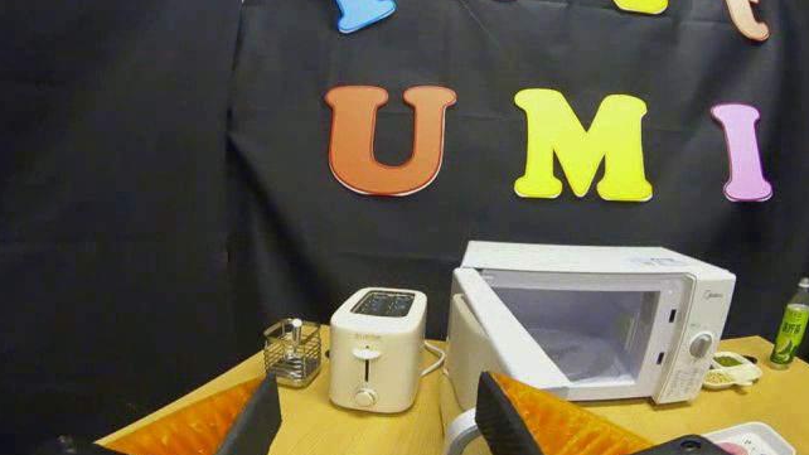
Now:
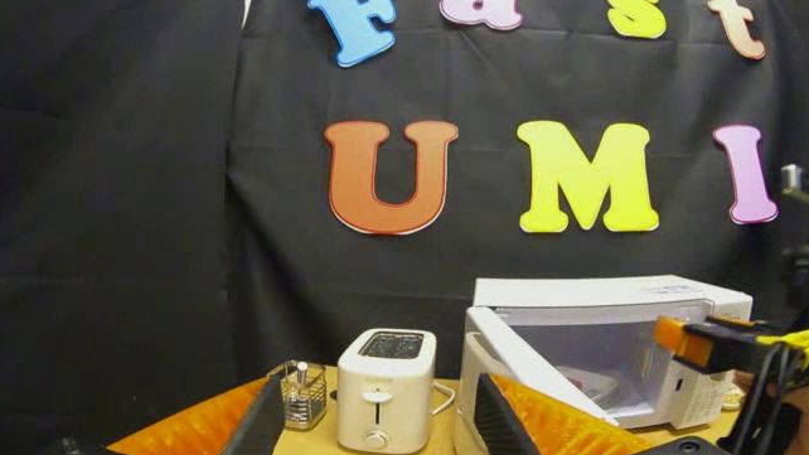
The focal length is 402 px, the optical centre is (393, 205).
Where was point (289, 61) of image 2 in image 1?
[290, 27]
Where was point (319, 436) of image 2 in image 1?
[312, 394]
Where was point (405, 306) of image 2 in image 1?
[399, 266]
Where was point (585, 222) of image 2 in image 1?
[578, 189]
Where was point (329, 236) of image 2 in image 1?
[328, 196]
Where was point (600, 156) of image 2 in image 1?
[596, 126]
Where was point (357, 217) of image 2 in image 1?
[355, 178]
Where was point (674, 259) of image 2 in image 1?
[665, 229]
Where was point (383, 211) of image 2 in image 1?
[381, 172]
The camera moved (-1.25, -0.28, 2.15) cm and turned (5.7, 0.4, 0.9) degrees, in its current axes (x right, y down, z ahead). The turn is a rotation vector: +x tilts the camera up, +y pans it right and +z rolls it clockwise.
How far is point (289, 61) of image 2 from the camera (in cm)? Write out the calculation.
Match in image 1: (290, 27)
Lens distortion: too large to triangulate
Estimated depth ≈ 92.6 cm
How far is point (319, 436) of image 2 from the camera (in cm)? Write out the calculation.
Match in image 1: (312, 394)
Lens distortion: too large to triangulate
Estimated depth ≈ 46.8 cm
